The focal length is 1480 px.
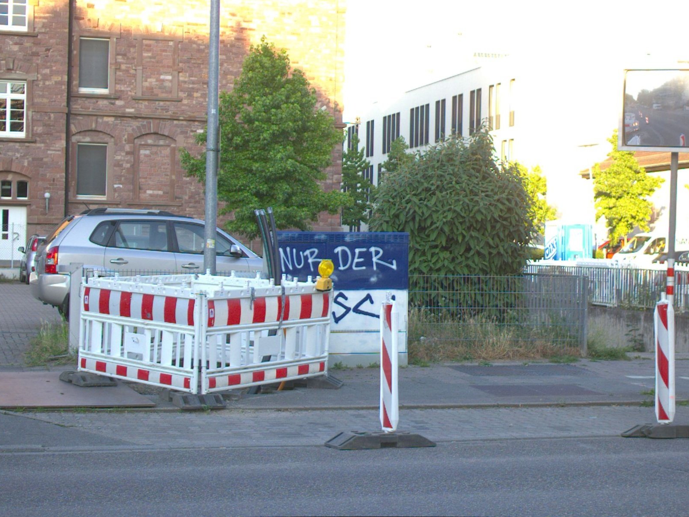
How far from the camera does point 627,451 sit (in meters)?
11.5

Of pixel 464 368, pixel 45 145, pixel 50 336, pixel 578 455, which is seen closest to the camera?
pixel 578 455

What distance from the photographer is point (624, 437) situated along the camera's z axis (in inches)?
487

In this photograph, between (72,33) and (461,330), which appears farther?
(72,33)

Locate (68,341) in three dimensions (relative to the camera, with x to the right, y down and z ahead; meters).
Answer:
(-3.37, 1.01, 18.08)

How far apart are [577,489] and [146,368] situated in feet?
20.8

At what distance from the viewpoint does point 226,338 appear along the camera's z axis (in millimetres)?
14095

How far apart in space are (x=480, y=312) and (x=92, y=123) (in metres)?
35.3

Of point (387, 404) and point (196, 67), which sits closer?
point (387, 404)

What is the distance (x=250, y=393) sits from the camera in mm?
14576

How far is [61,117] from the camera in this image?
5263cm

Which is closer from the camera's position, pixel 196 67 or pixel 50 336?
pixel 50 336

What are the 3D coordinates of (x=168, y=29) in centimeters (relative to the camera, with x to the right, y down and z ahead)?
(-645, -830, 5401)

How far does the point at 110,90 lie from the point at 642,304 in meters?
27.1

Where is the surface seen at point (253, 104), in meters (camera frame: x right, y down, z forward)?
(-2.94, -4.91, 47.54)

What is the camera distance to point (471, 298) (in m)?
20.8

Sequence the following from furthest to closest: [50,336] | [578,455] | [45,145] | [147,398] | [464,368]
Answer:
[45,145] > [50,336] > [464,368] > [147,398] > [578,455]

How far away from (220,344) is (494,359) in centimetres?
505

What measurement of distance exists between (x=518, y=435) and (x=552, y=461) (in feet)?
5.96

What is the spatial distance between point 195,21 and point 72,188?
25.0ft

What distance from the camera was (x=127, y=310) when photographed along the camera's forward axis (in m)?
15.0

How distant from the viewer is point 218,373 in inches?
547

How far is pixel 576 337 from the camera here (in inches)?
764
